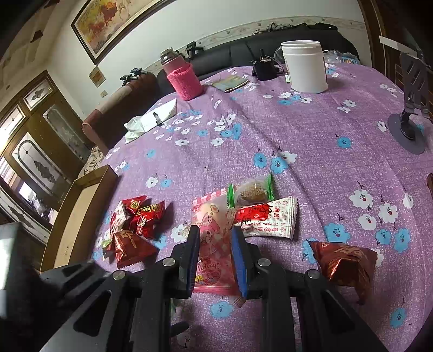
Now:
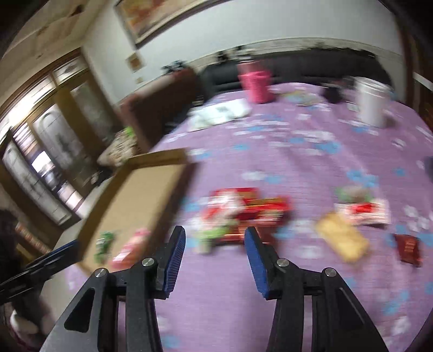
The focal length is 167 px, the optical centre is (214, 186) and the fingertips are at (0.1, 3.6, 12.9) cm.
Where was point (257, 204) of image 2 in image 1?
[138, 213]
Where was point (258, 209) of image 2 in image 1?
[137, 219]
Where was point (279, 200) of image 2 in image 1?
[153, 207]
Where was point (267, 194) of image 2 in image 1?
[152, 201]
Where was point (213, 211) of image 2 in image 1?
[112, 223]
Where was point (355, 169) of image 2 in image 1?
[259, 152]
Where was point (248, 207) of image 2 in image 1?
[132, 217]
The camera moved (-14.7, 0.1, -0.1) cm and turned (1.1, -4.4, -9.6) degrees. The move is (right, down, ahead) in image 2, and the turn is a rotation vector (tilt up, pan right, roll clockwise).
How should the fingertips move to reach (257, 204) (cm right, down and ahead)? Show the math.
Match in image 1: (138, 213)
Lens distortion: too large to triangulate
Estimated depth ≈ 20.9 cm
Right of the camera ≈ 5.6 cm
Down from the camera ≈ 2.2 cm
From the fingertips = (right, down, depth) − fingertips = (5.6, 2.2, 20.9) − (0.1, 3.6, 12.9) = (5.5, -1.4, 8.0) cm
Is that point where the fingertips would close? no
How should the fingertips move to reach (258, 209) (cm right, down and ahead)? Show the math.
Match in image 1: (137, 219)
Lens distortion: too large to triangulate
Estimated depth ≈ 20.1 cm
Right of the camera ≈ 5.6 cm
Down from the camera ≈ 2.8 cm
From the fingertips = (right, down, depth) − fingertips = (5.6, 2.8, 20.1) − (0.1, 3.6, 12.9) = (5.5, -0.8, 7.2) cm
Is that point where the fingertips would close? no
